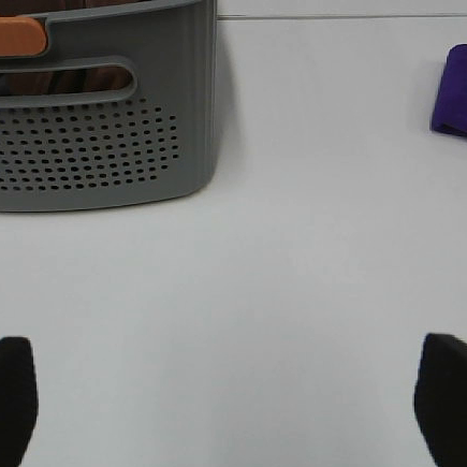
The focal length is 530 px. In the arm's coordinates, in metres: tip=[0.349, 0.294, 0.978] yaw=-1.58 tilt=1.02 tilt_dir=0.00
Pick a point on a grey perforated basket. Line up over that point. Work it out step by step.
Grey perforated basket: pixel (78, 118)
Spot straight below the gripper: below the image
Error right in the image ≈ -0.105 m
Error up in the image ≈ 0.251 m
Image right, in the arm's axes = (cos(yaw), sin(yaw)) = (cos(-1.58), sin(-1.58)) = (-0.009, -1.000)
Image up, in the arm's axes = (-sin(yaw), cos(yaw)) = (1.000, -0.009)
Move = error right × image right + error up × image up = -0.105 × (-0.009, -1.000) + 0.251 × (1.000, -0.009) = (0.252, 0.103) m
Goal = tip + move = (0.349, 0.294) + (0.252, 0.103) = (0.601, 0.397) m
Distance to move = √(0.252² + 0.103²) = 0.272 m
Lined up before the move (within 0.02 m)? 0.272 ≥ 0.02, so no
